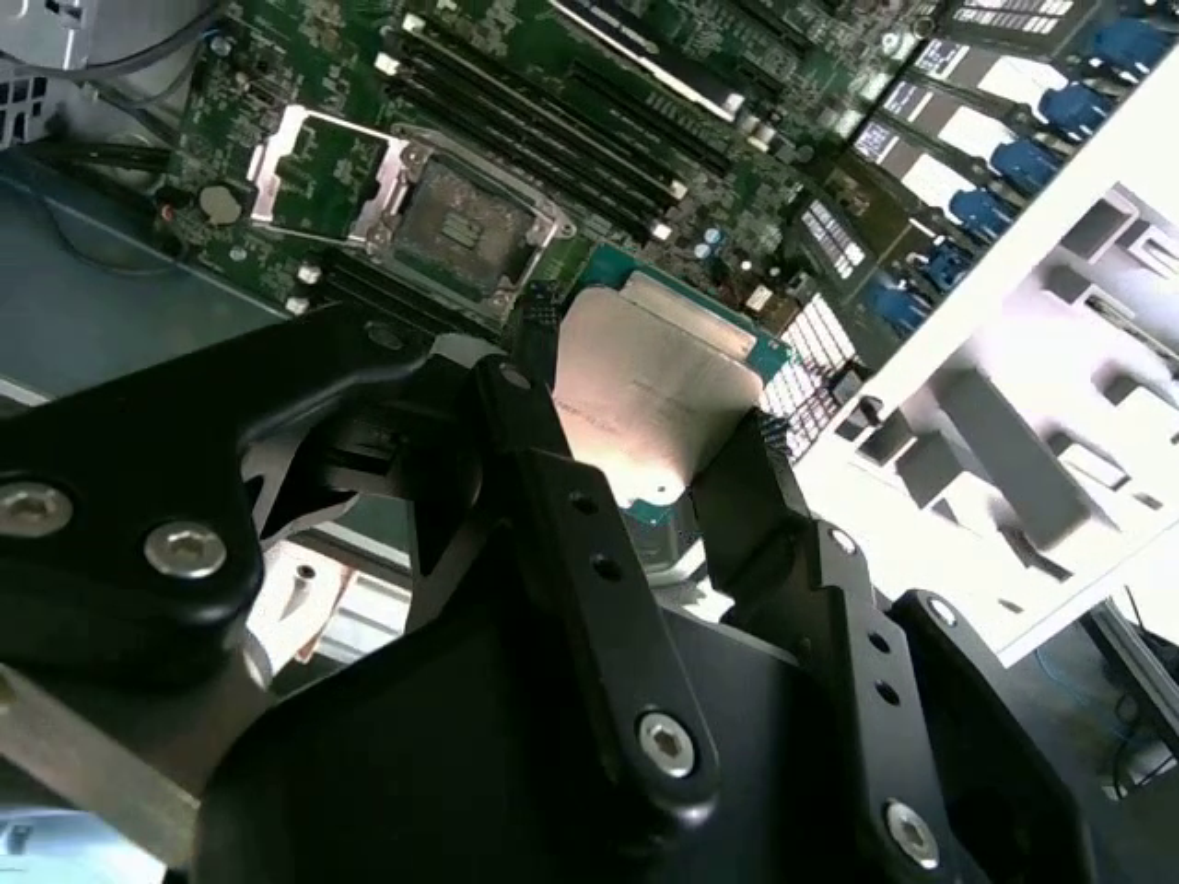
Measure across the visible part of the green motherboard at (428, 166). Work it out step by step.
Actual size ≈ 32.4 cm
Opposite edges: (172, 166), (815, 166)
Size in the image = 815 - 172 = 643 px
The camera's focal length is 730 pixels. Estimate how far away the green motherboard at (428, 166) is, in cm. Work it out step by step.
Distance from the camera = focal length × actual size / size in the image = 730 × 32.4 / 643 = 36.8 cm
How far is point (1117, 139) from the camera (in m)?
0.210
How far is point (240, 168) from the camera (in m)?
0.368
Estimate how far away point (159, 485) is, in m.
0.067
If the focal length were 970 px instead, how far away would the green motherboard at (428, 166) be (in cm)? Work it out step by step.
Distance from the camera = focal length × actual size / size in the image = 970 × 32.4 / 643 = 48.9 cm
